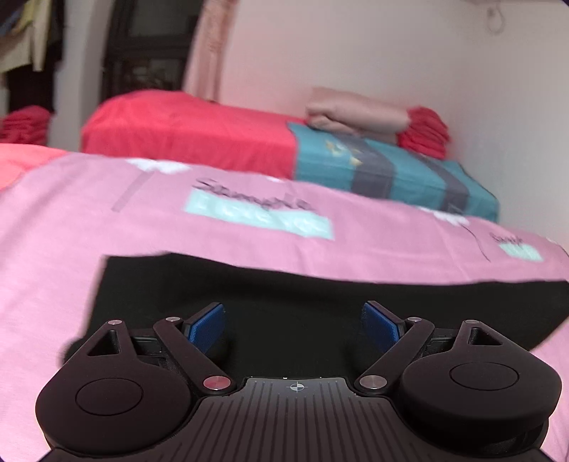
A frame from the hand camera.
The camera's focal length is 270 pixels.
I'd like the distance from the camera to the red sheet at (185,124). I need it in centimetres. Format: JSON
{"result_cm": 77.8}
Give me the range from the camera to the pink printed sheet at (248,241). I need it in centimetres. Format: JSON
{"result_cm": 30.9}
